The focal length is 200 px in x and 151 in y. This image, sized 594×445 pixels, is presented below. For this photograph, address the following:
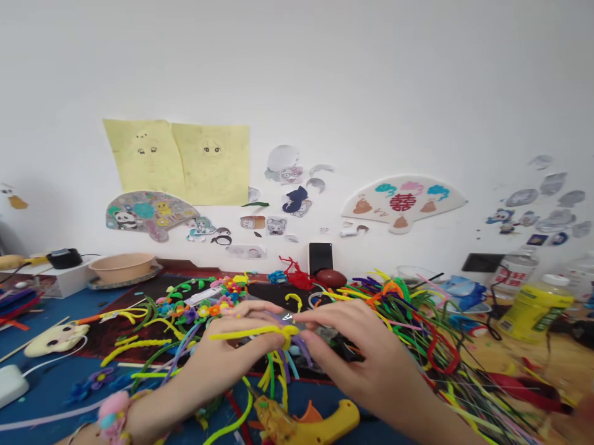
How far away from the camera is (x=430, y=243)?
714 millimetres

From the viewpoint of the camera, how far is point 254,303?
0.230 m

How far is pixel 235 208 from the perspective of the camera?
23.67 inches

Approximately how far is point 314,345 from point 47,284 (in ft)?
2.711

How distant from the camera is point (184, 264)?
0.649 m

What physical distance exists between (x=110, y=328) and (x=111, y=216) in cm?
46.7

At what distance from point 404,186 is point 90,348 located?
889 millimetres

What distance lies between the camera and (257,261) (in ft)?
2.198

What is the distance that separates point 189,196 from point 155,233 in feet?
0.714

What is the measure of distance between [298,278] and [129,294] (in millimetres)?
469

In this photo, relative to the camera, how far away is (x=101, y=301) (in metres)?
0.420

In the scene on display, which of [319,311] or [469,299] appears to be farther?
[469,299]

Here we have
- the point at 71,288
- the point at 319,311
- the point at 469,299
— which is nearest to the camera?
the point at 319,311

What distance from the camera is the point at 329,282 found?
22.60 inches

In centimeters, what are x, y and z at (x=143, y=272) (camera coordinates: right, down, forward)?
(-48.8, 21.0, 53.5)

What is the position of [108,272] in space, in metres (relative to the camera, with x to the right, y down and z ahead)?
(-0.565, 0.200, 0.484)

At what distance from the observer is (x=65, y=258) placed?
0.445 meters

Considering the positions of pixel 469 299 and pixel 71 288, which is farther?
pixel 469 299

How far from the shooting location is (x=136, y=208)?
558 millimetres

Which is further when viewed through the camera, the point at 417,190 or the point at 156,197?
the point at 417,190

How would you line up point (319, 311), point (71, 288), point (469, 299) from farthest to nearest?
1. point (469, 299)
2. point (71, 288)
3. point (319, 311)

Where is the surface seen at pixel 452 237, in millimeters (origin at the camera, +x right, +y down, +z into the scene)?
(477, 66, 724)

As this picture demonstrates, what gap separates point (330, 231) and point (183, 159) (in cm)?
53.1
